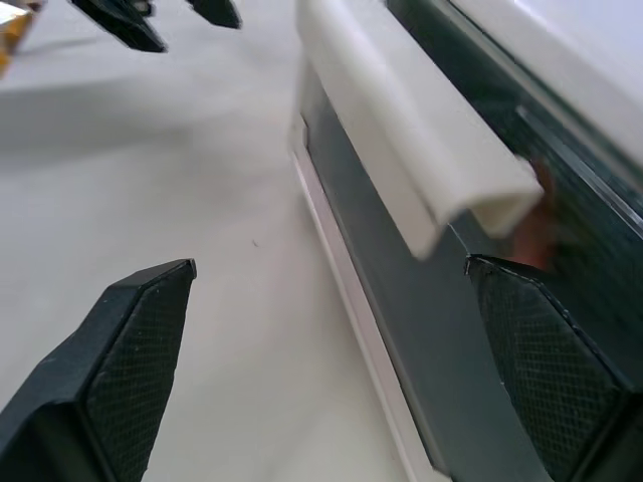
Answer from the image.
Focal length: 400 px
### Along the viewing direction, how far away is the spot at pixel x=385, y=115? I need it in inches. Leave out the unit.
4.0

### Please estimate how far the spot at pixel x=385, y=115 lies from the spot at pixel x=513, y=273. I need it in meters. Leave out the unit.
0.050

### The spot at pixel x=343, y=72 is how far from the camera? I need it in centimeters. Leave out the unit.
11.9

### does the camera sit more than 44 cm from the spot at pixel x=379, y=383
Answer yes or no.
no

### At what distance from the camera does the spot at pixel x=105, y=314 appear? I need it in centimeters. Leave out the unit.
6.7

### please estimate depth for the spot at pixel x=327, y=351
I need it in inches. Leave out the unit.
8.3

